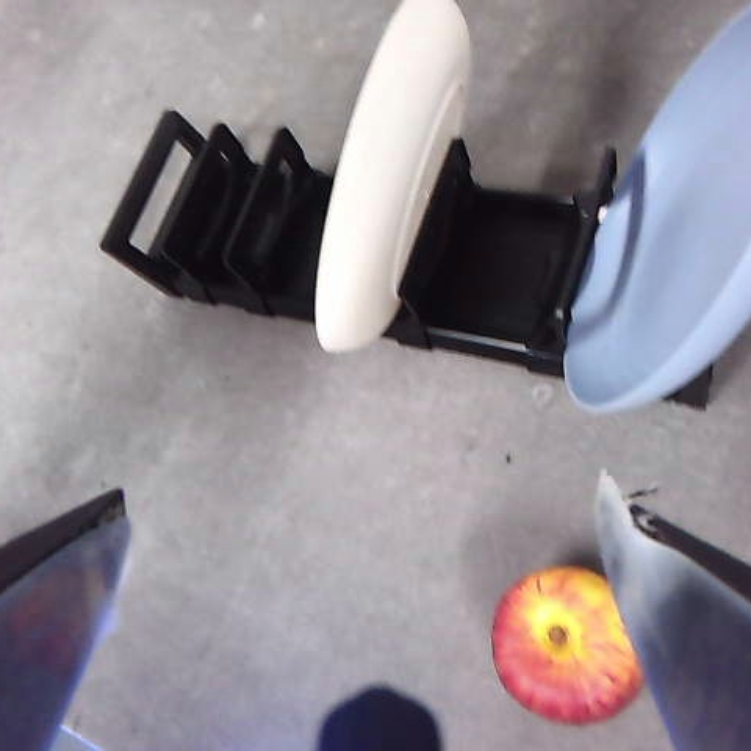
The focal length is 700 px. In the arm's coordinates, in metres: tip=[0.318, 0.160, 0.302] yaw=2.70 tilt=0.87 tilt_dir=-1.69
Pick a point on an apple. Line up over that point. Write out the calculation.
Apple: at (564, 645)
Going straight down, the gripper lands at: (536, 630)
Gap right in the image ≈ 0.012 m
Gap up in the image ≈ -0.007 m
Image right, in the arm's axes = (cos(yaw), sin(yaw)) = (cos(2.70), sin(2.70)) = (-0.904, 0.427)
Image up, in the arm's axes = (-sin(yaw), cos(yaw)) = (-0.427, -0.904)
Move = gap right * image right + gap up * image up = 0.012 * (-0.904, 0.427) + (-0.007) * (-0.427, -0.904) = (-0.008, 0.011) m
New position = tip + move = (0.318, 0.160) + (-0.008, 0.011) = (0.310, 0.171) m
Length of the move = sqrt((-0.008)^2 + 0.011^2) = 0.014 m
Lined up to begin with (within 0.02 m)? 0.014 < 0.02, so yes
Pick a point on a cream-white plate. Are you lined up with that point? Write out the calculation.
Cream-white plate: at (391, 174)
Going straight down, the gripper lands at: (536, 630)
Gap right in the image ≈ -0.029 m
Gap up in the image ≈ 0.176 m
Image right, in the arm's axes = (cos(yaw), sin(yaw)) = (cos(2.70), sin(2.70)) = (-0.904, 0.427)
Image up, in the arm's axes = (-sin(yaw), cos(yaw)) = (-0.427, -0.904)
Move = gap right * image right + gap up * image up = -0.029 * (-0.904, 0.427) + 0.176 * (-0.427, -0.904) = (-0.049, -0.171) m
New position = tip + move = (0.318, 0.160) + (-0.049, -0.171) = (0.269, -0.011) m
Length of the move = sqrt((-0.049)^2 + (-0.171)^2) = 0.178 m
Lined up (within 0.02 m)? 0.178 >= 0.02, so no
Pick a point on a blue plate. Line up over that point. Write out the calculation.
Blue plate: at (709, 205)
Going straight down, the gripper lands at: (536, 630)
Gap right in the image ≈ 0.105 m
Gap up in the image ≈ 0.190 m
Image right, in the arm's axes = (cos(yaw), sin(yaw)) = (cos(2.70), sin(2.70)) = (-0.904, 0.427)
Image up, in the arm's axes = (-sin(yaw), cos(yaw)) = (-0.427, -0.904)
Move = gap right * image right + gap up * image up = 0.105 * (-0.904, 0.427) + 0.190 * (-0.427, -0.904) = (-0.176, -0.127) m
New position = tip + move = (0.318, 0.160) + (-0.176, -0.127) = (0.142, 0.033) m
Length of the move = sqrt((-0.176)^2 + (-0.127)^2) = 0.217 m
Lined up to begin with (within 0.02 m)? 0.217 >= 0.02, so no
